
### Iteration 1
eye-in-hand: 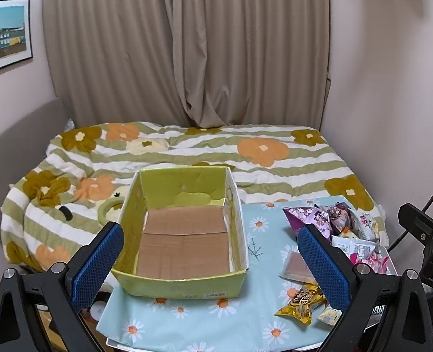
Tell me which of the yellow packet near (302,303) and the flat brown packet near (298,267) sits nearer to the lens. the yellow packet

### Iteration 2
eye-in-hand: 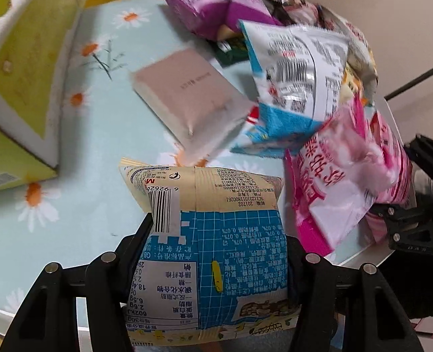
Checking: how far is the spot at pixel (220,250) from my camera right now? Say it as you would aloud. three inches
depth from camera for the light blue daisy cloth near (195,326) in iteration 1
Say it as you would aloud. thirteen inches
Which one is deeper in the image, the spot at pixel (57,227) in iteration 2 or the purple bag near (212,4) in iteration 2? the purple bag near (212,4) in iteration 2
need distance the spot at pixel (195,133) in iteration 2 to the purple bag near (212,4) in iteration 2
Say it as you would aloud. six inches
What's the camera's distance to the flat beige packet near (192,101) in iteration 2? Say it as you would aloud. seven inches
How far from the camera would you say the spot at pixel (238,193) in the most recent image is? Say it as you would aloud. four inches
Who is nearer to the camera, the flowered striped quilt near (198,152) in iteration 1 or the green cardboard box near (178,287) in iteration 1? the green cardboard box
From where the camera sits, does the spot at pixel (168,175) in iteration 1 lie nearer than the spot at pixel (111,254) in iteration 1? no
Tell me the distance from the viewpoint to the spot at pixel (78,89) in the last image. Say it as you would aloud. six inches
